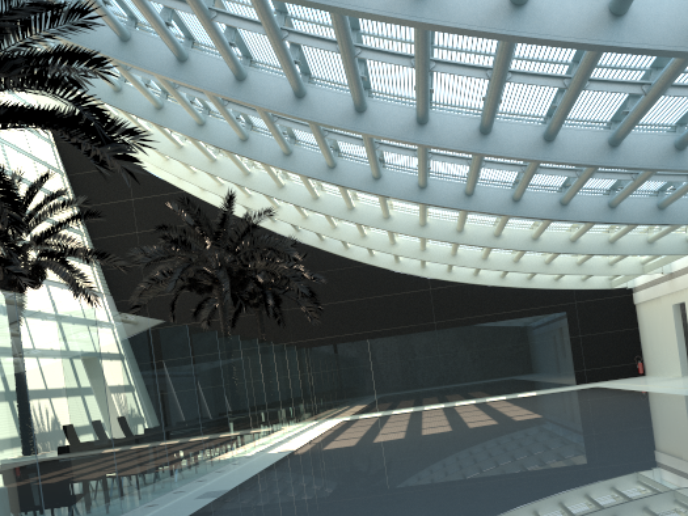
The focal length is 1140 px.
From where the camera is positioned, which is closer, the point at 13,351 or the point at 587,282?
the point at 13,351

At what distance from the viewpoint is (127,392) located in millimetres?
15319

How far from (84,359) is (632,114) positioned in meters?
7.80

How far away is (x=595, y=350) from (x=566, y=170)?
22167 millimetres

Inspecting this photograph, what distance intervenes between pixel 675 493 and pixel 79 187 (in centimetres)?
3641

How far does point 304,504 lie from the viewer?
12819 millimetres

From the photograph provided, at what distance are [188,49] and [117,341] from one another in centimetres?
515

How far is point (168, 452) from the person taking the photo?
17.1m

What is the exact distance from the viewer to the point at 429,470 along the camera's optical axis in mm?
15059

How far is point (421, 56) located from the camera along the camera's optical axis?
13.9m

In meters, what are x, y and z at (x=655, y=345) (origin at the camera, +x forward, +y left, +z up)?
(39.01, -10.59, -3.00)

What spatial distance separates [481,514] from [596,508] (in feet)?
3.59

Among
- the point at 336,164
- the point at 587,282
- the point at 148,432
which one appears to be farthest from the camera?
the point at 587,282

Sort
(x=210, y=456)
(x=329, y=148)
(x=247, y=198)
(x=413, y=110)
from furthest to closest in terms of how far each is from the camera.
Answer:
(x=247, y=198)
(x=329, y=148)
(x=210, y=456)
(x=413, y=110)

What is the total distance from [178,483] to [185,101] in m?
8.00

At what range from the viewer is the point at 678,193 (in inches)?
844

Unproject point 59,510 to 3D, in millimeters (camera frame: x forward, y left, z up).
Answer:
(11797, 3006, -2660)

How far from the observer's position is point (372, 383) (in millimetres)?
40678

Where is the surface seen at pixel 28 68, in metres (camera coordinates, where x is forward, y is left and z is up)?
(12.93, 3.52, 2.09)

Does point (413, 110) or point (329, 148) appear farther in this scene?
point (329, 148)

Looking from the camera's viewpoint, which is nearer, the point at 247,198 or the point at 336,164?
the point at 336,164

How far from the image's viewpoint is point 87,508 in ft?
41.7

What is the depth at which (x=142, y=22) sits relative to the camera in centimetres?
1813
